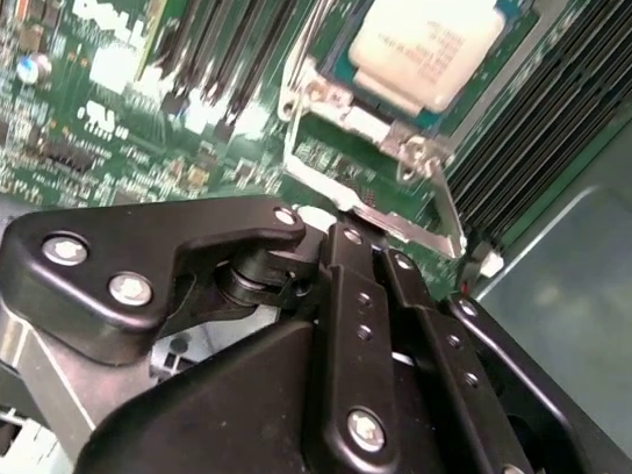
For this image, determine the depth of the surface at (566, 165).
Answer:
approx. 18.8 centimeters
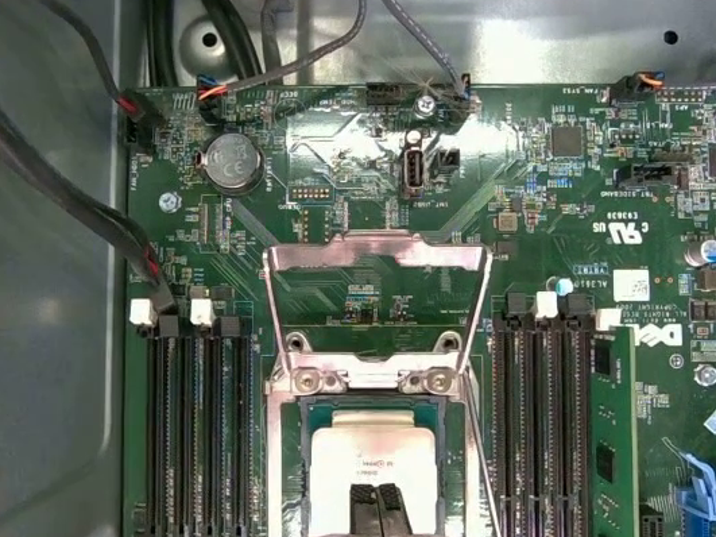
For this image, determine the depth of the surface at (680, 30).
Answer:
approx. 21.4 centimeters
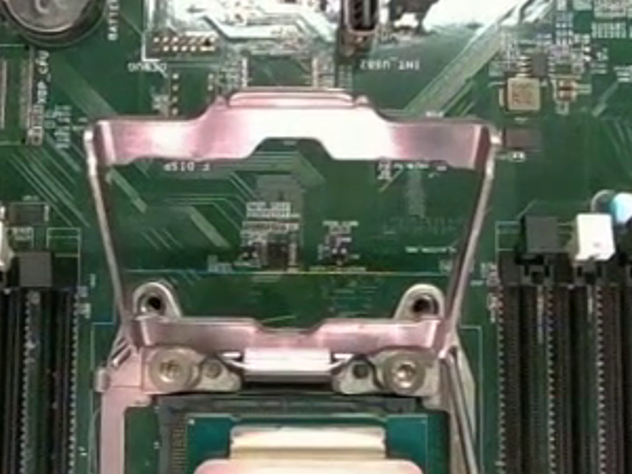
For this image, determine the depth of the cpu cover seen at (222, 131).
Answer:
approx. 12.2 centimeters
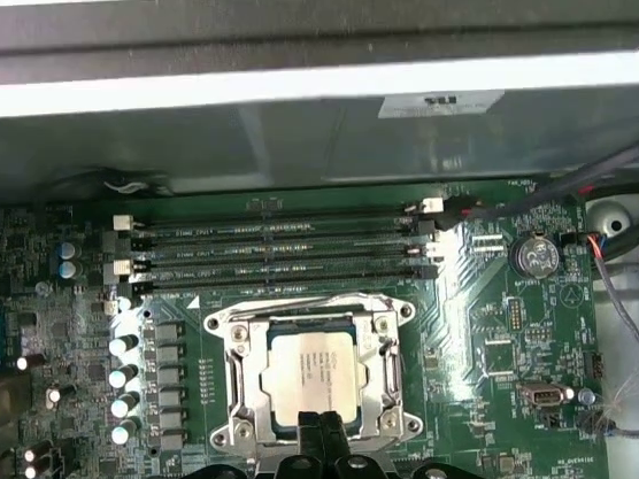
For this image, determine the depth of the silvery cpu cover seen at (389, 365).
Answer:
approx. 21.7 centimeters
